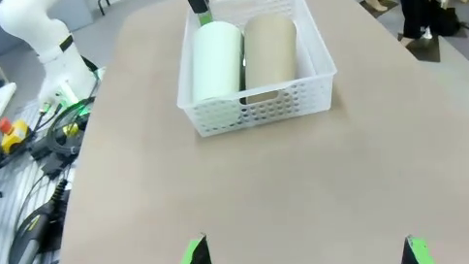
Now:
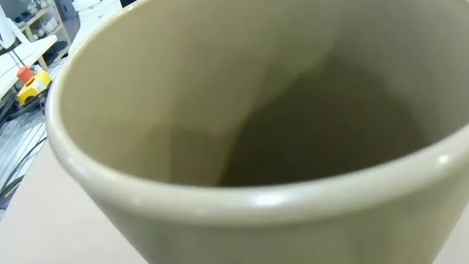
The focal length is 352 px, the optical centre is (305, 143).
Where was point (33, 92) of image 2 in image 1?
[17, 140]
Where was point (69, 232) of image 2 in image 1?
[125, 229]
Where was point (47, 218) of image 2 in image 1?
[104, 226]
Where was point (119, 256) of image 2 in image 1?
[167, 232]
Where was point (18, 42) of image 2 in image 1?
out of view
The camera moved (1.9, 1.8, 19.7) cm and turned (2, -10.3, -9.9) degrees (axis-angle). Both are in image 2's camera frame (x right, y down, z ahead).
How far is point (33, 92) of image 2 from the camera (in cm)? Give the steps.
In image 1: (17, 140)
Lens distortion: too large to triangulate
Depth by eye: about 65.5 cm
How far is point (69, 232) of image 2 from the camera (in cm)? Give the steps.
In image 1: (125, 229)
Lens distortion: too large to triangulate
Depth by eye: about 22.9 cm
